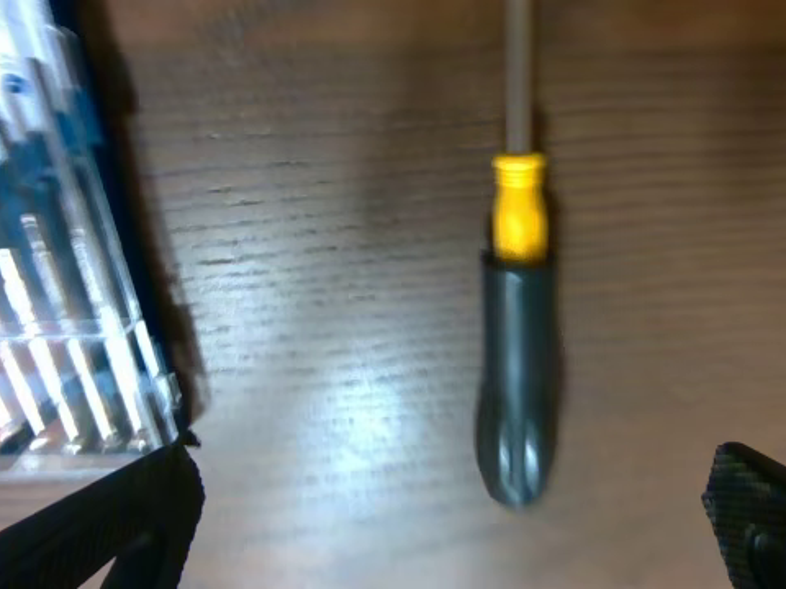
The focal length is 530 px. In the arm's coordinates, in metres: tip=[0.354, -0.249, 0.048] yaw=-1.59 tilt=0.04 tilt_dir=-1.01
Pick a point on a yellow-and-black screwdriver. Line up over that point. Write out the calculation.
Yellow-and-black screwdriver: at (518, 360)
Going straight down, the gripper lands at: (443, 333)
Offset right in the picture ≈ 0.019 m
Offset up in the picture ≈ 0.000 m
Picture right, in the arm's axes = (cos(yaw), sin(yaw)) = (cos(-1.59), sin(-1.59)) = (-0.019, -1.000)
Picture up, in the arm's axes = (-sin(yaw), cos(yaw)) = (1.000, -0.019)
Move = offset right * picture right + offset up * picture up = 0.019 * (-0.019, -1.000) + 0.000 * (1.000, -0.019) = (0.000, -0.019) m
New position = tip + move = (0.354, -0.249) + (0.000, -0.019) = (0.354, -0.268) m
Length of the move = sqrt(0.000^2 + (-0.019)^2) = 0.019 m
Lined up to begin with (within 0.02 m)? 0.019 < 0.02, so yes
